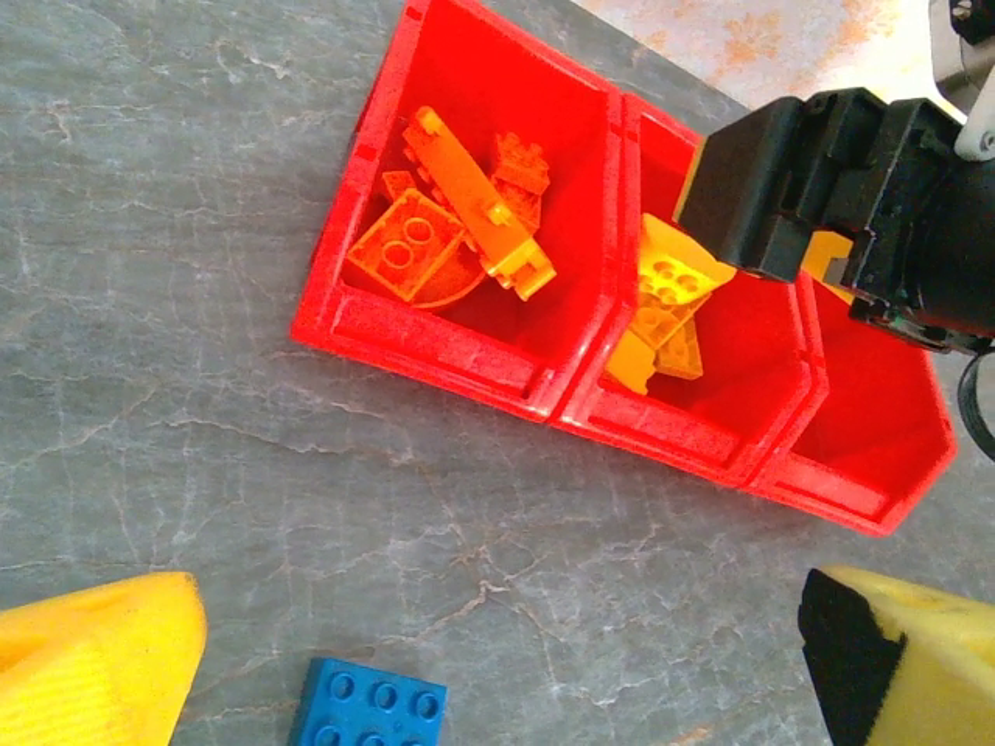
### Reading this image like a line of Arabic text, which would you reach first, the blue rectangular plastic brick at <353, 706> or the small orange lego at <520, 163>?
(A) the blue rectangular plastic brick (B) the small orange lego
B

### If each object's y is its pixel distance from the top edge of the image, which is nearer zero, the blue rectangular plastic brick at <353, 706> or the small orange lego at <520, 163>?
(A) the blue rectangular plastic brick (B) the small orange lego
B

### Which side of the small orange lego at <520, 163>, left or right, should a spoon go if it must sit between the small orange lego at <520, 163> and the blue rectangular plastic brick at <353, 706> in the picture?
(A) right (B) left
B

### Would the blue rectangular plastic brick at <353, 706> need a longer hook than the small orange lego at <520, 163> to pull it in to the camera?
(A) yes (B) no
B

